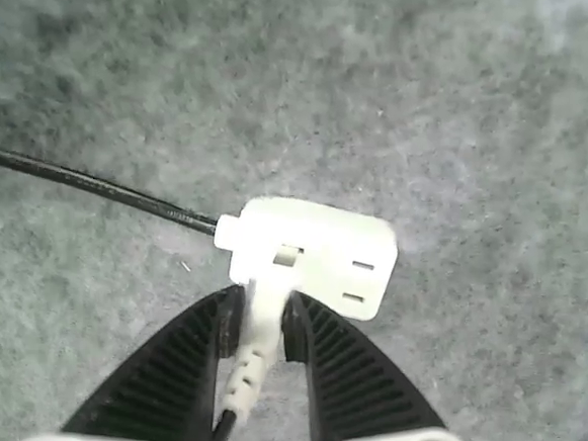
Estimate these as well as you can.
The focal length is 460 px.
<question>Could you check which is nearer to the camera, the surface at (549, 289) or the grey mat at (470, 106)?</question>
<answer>grey mat at (470, 106)</answer>
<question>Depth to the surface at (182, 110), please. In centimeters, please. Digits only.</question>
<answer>13</answer>
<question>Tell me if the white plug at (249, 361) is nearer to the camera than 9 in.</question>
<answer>yes</answer>
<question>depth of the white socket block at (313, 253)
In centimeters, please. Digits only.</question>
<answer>14</answer>
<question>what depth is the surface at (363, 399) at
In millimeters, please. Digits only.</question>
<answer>89</answer>
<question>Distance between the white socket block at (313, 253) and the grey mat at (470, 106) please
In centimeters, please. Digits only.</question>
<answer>6</answer>
